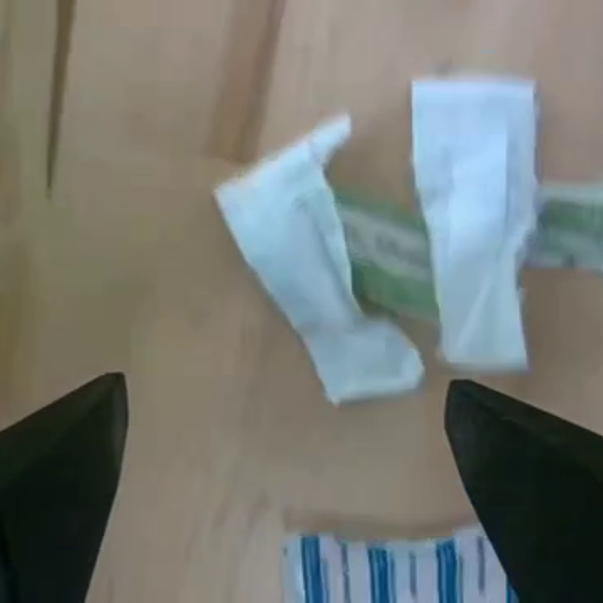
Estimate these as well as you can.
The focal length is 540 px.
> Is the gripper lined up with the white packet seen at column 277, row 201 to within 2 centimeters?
no
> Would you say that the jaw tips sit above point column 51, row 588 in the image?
yes
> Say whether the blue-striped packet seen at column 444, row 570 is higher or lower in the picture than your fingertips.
lower
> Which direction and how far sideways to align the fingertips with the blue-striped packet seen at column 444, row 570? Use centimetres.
3.7 to the right
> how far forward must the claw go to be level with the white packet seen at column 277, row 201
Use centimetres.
1.7
